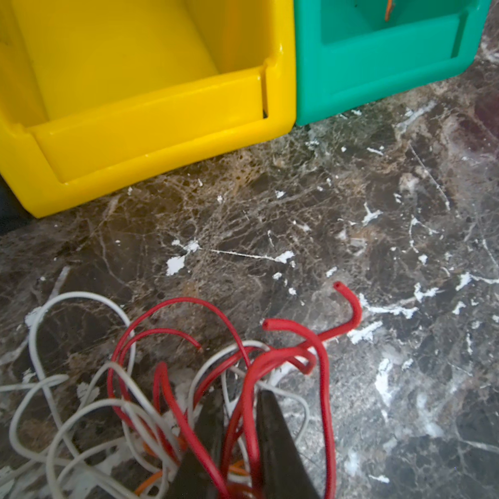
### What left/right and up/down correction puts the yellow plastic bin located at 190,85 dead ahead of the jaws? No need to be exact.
About 19 mm left and 92 mm up.

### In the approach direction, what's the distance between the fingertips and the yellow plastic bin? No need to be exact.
66 mm.

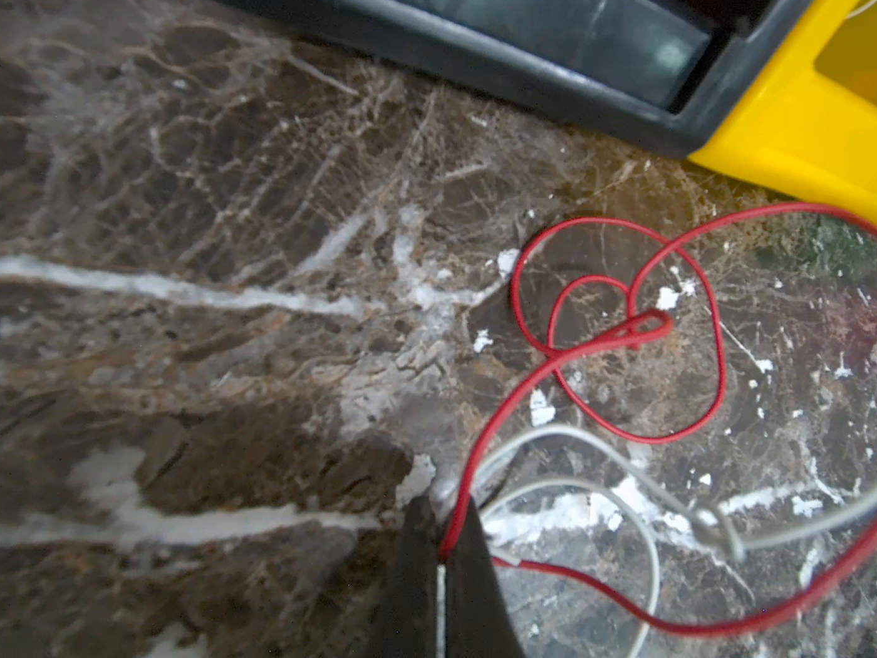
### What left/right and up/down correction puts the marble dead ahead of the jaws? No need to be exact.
About 52 mm left and 58 mm up.

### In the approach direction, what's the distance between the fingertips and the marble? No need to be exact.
20 mm.

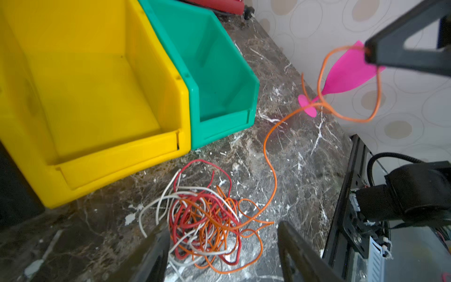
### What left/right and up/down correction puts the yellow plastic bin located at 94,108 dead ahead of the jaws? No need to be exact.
About 146 mm left and 38 mm up.

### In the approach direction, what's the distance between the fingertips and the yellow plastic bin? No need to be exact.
113 mm.

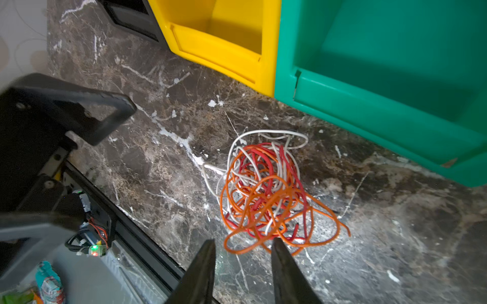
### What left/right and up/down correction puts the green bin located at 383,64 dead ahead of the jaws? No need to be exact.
About 99 mm right and 85 mm up.

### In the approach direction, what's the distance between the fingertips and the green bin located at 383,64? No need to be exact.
72 mm.

